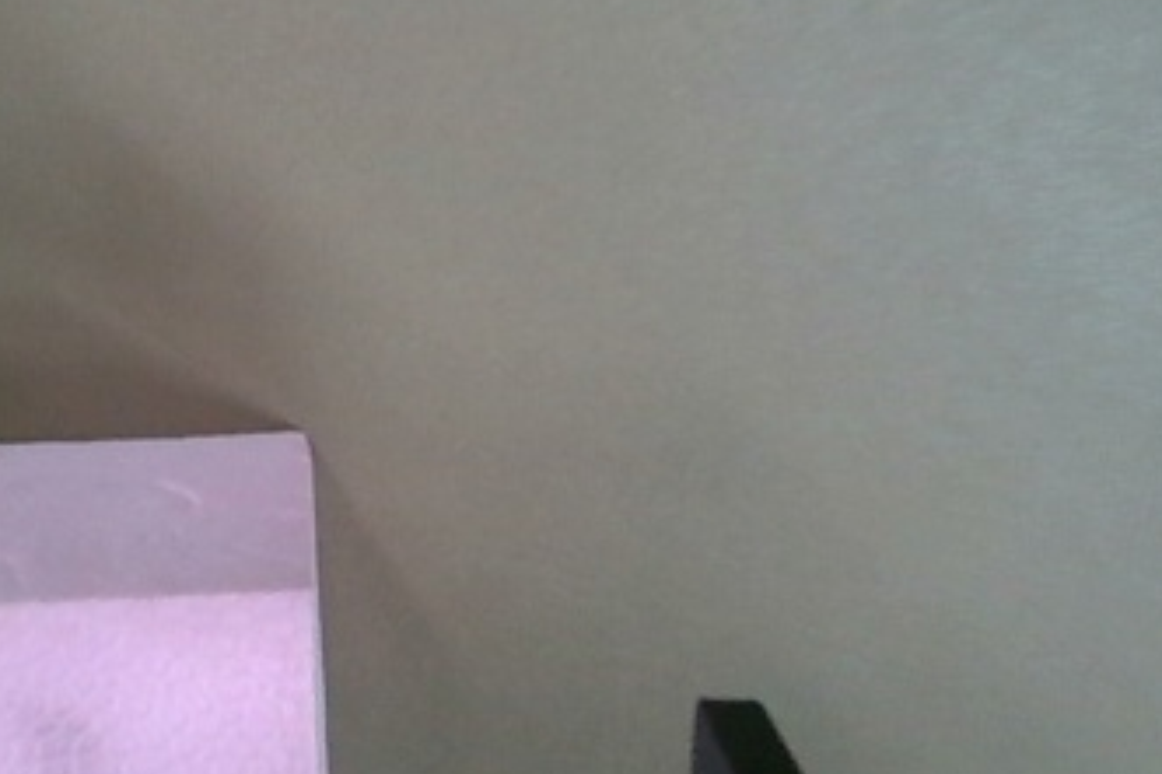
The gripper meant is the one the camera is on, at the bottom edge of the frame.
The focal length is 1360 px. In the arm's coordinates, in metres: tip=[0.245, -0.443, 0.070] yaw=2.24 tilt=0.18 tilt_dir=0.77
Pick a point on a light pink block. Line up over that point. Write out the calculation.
Light pink block: pixel (110, 747)
Where the gripper would land: (301, 702)
Gap right in the picture ≈ -0.025 m
Gap up in the picture ≈ -0.004 m
Picture right, in the arm's axes = (cos(yaw), sin(yaw)) = (cos(2.24), sin(2.24)) = (-0.620, 0.784)
Picture up, in the arm's axes = (-sin(yaw), cos(yaw)) = (-0.784, -0.620)
Move = gap right × picture right + gap up × picture up = -0.025 × (-0.620, 0.784) + (-0.004) × (-0.784, -0.620) = (0.019, -0.017) m
Goal = tip + move = (0.245, -0.443) + (0.019, -0.017) = (0.264, -0.460) m
Distance to move = √(0.019² + (-0.017)²) = 0.025 m
Lined up to begin with (within 0.02 m)? 0.025 ≥ 0.02, so no
